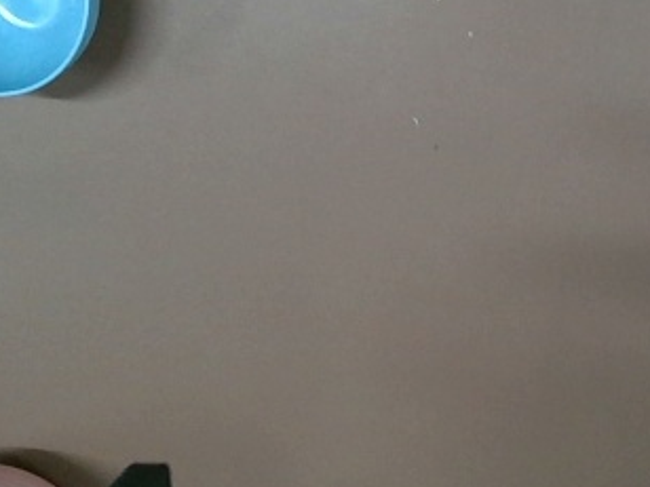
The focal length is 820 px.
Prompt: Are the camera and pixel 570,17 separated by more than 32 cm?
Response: yes

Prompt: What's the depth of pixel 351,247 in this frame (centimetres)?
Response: approx. 60.5 cm

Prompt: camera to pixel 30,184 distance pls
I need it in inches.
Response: approx. 25.2 in

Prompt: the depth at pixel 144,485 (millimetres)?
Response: approx. 147 mm

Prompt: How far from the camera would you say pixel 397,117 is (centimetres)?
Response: approx. 57.4 cm

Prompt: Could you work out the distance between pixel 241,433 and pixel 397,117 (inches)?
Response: approx. 10.9 in

